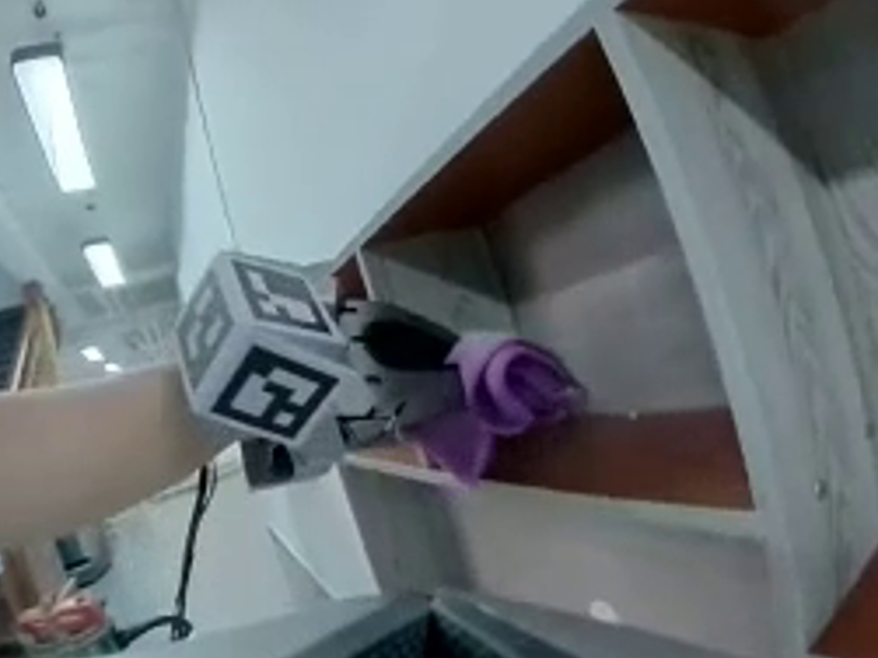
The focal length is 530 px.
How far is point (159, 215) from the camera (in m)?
3.558
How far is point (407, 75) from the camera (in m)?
0.562
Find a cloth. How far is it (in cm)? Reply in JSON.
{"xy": [522, 386], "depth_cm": 36.9}
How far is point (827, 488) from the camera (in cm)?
18.7
